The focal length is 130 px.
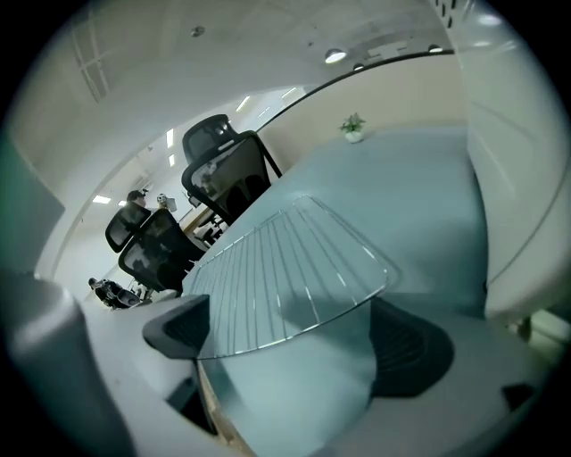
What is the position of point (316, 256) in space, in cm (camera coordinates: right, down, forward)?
(3.3, 2.9, 14.9)

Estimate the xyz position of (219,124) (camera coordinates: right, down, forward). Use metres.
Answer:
(-0.325, -0.516, 0.509)

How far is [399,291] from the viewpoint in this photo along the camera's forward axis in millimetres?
79

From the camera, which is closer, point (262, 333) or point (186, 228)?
point (262, 333)

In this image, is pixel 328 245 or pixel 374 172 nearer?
pixel 328 245

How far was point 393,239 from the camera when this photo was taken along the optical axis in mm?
110

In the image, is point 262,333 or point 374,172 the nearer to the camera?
point 262,333

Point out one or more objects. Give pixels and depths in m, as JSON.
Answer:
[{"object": "rack", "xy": [286, 273], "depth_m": 0.153}]

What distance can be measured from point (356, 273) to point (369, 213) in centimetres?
8.1

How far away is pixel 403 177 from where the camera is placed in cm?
15.6

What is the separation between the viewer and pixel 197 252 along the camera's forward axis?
84.1 centimetres

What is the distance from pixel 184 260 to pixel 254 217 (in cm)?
81.8

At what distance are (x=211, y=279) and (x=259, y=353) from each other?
180 mm

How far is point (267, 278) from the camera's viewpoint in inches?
6.43

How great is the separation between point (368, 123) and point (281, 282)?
657 millimetres

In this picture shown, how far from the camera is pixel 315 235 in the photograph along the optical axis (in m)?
0.174

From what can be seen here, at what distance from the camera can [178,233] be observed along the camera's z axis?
78.7 centimetres

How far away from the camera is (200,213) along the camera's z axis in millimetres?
1089
